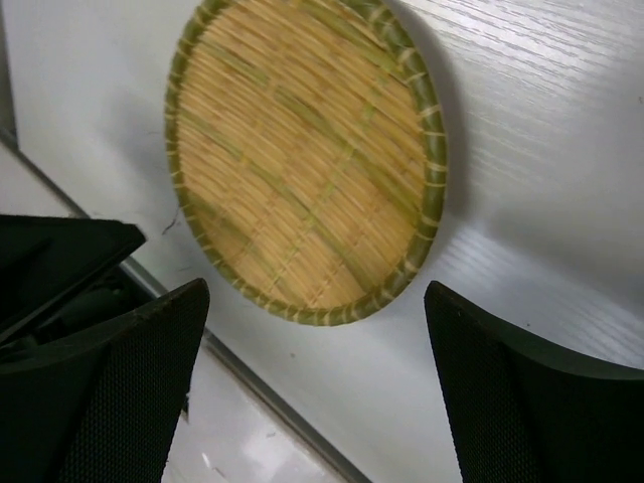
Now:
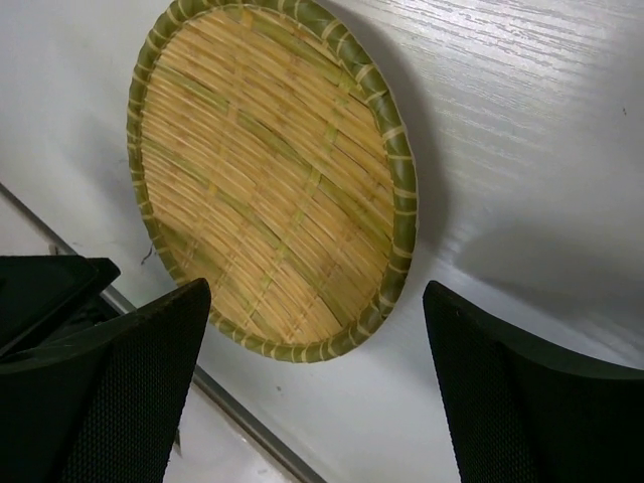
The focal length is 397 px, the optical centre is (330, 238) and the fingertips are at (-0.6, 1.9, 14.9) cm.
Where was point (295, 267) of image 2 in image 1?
[322, 236]
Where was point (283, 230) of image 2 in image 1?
[312, 202]
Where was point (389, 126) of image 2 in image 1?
[427, 104]
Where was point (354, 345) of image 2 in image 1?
[378, 308]
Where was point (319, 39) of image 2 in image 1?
[365, 22]
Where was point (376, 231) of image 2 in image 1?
[405, 203]
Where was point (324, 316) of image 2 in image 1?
[348, 282]
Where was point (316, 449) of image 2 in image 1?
[326, 413]
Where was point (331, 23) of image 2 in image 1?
[379, 8]
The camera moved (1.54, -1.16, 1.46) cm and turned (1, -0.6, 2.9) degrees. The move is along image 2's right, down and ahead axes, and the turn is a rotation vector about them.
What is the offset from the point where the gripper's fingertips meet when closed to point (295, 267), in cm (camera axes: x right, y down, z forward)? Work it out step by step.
Match in image 1: (322, 236)
Lens distortion: small
Without the rotation = (322, 236) rotated by (-1, 0.6, -2.9) degrees = (326, 243)
Disparity in x = 326 - 295 = 31 px
Pixels from centre = 326 - 330 = -4 px
Depth = (focal length × move right - pixels from centre × move ahead) / disparity = (397 × 1.54 - (-4) × 1.46) / 31 = (611.38 - (-5.84)) / 31 = 617.22 / 31 = 19.9 cm
Right of the camera = (x - centre x) × depth / focal length = (295 - 330) × 19.9 / 397 = -1.8 cm
Down from the camera = (y - centre y) × depth / focal length = (267 - 238) × 19.9 / 397 = 1.5 cm
Offset = (right, down, depth) - fingertips = (-1.8, 1.5, 19.9) - (-0.6, 1.9, 14.9) = (-1.2, -0.4, 5.0) cm
Is that point where the fingertips would close? no
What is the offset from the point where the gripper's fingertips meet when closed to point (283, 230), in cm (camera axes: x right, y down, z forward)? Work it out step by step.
Match in image 1: (312, 202)
Lens distortion: small
Without the rotation = (312, 202) rotated by (-1, 0.6, -2.9) degrees = (315, 210)
Disparity in x = 315 - 283 = 32 px
Pixels from centre = 315 - 330 = -15 px
Depth = (focal length × move right - pixels from centre × move ahead) / disparity = (397 × 1.54 - (-15) × 1.46) / 32 = (611.38 - (-21.9)) / 32 = 633.28 / 32 = 19.8 cm
Right of the camera = (x - centre x) × depth / focal length = (283 - 330) × 19.8 / 397 = -2.3 cm
Down from the camera = (y - centre y) × depth / focal length = (230 - 238) × 19.8 / 397 = -0.4 cm
Offset = (right, down, depth) - fingertips = (-2.3, -0.4, 19.8) - (-0.6, 1.9, 14.9) = (-1.7, -2.3, 4.9) cm
Is that point where the fingertips would close? no
